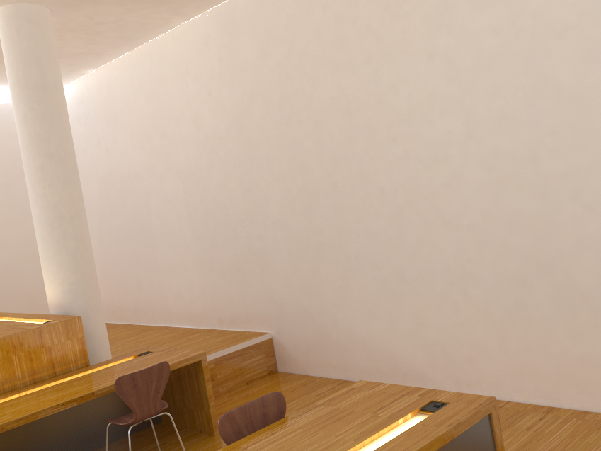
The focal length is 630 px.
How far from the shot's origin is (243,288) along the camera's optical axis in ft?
20.2

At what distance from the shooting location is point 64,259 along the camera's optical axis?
16.8 ft

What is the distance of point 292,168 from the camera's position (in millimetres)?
5407

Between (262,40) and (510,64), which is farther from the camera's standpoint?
(262,40)

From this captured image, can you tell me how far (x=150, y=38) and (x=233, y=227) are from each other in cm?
226

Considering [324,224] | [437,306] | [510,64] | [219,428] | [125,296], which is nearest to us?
[219,428]

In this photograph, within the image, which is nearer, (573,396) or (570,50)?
(570,50)

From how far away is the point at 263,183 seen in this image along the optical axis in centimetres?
570

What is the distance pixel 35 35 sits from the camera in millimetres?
5086

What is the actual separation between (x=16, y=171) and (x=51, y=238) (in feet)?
11.3

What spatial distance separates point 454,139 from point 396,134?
0.48 m

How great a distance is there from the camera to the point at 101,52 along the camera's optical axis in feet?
22.6

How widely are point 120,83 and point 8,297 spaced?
3.05m

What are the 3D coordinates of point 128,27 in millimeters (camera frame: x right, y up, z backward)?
(-1688, 1945, -6082)

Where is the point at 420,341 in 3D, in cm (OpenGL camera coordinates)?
(89, -86, -470)

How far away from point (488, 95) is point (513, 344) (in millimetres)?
1625

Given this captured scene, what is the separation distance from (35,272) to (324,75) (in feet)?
16.8

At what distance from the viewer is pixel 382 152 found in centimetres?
468

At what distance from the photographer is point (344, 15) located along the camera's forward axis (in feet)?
15.5

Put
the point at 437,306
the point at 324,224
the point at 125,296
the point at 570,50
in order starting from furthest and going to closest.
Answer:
the point at 125,296
the point at 324,224
the point at 437,306
the point at 570,50

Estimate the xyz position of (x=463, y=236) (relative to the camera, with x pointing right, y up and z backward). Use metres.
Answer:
(1.11, -0.08, -4.30)

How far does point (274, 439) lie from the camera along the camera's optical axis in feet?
8.62

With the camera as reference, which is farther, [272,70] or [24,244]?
[24,244]
